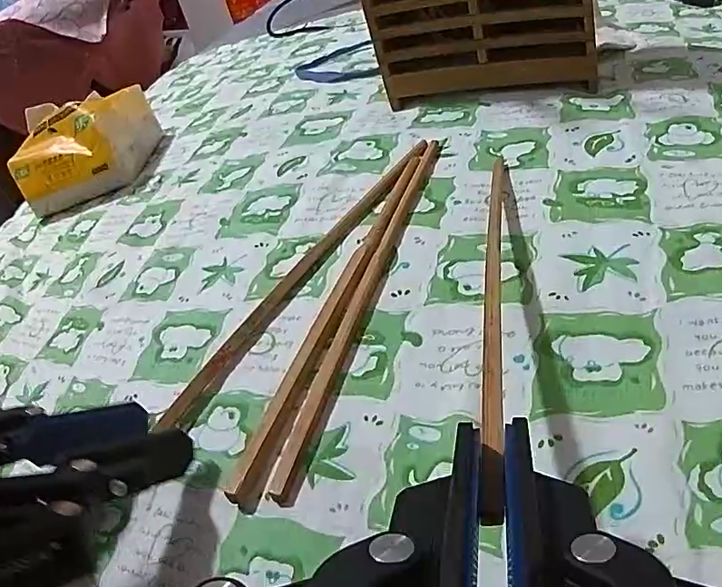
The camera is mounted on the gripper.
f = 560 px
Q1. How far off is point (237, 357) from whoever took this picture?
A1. Roughly 0.236m.

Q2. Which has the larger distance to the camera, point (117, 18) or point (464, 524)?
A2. Point (117, 18).

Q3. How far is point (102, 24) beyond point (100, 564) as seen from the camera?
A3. Just about 1.397m.

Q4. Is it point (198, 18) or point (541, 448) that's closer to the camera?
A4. point (541, 448)

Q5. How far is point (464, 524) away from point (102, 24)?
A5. Roughly 1.974m in a straight line.

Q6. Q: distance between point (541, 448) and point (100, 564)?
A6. The distance is about 0.167m.

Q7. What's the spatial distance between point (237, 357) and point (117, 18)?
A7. Estimated: 1.894m.

